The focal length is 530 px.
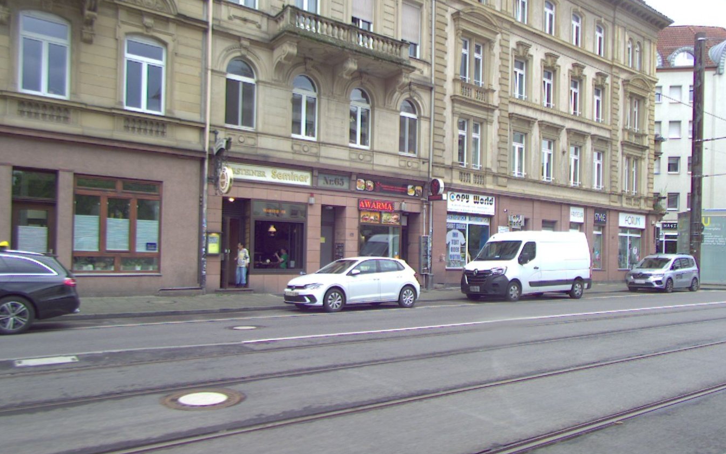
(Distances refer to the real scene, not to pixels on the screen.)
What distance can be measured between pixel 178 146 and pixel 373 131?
7.60 m

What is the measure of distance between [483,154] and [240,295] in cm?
1341

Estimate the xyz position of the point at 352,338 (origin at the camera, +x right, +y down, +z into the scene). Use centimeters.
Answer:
(-17, 171, 840)

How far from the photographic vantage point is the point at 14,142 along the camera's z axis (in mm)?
13946

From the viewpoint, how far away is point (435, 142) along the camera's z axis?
22.5m

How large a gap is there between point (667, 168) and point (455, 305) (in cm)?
3981

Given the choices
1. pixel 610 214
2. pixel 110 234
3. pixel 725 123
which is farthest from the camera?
pixel 725 123

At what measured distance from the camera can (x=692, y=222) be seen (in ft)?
92.6

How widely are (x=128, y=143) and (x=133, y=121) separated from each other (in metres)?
0.72

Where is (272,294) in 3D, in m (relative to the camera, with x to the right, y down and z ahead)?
(-2.83, 2.04, 16.62)

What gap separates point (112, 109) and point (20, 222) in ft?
18.3

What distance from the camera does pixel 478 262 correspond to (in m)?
18.2

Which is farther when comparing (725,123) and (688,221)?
(725,123)

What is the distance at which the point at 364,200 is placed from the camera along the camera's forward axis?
20.3 metres

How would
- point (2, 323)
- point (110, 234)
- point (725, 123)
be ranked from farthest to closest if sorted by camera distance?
point (725, 123)
point (110, 234)
point (2, 323)

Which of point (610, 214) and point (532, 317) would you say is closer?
point (532, 317)

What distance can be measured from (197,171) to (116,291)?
423 cm

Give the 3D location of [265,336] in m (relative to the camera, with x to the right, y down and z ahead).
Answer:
(-1.59, 1.71, 8.67)

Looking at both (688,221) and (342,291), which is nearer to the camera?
(342,291)

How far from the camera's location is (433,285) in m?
21.4

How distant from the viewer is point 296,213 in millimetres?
19647

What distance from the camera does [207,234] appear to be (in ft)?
55.3

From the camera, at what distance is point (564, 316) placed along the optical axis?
39.0 ft
